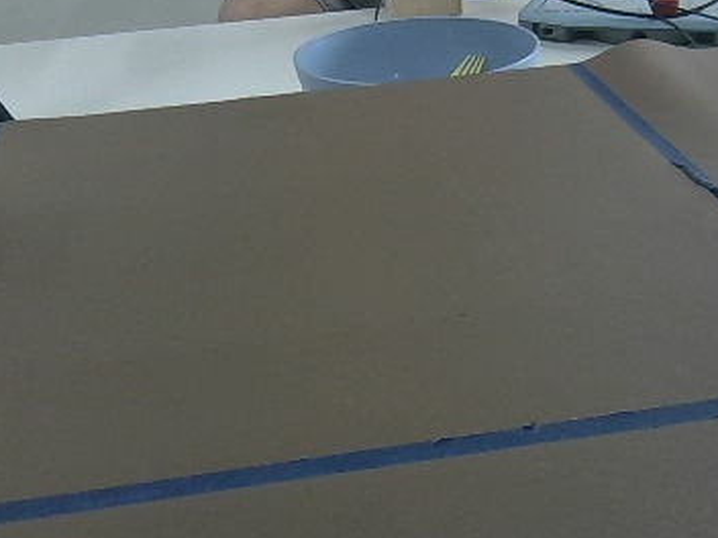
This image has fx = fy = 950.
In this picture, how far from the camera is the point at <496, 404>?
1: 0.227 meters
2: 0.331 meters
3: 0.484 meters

2

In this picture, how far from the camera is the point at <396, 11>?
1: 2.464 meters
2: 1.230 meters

2

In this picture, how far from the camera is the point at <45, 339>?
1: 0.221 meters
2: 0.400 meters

2

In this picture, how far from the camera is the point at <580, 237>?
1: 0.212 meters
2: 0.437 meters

2

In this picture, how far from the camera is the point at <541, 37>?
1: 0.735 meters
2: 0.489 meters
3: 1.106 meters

3

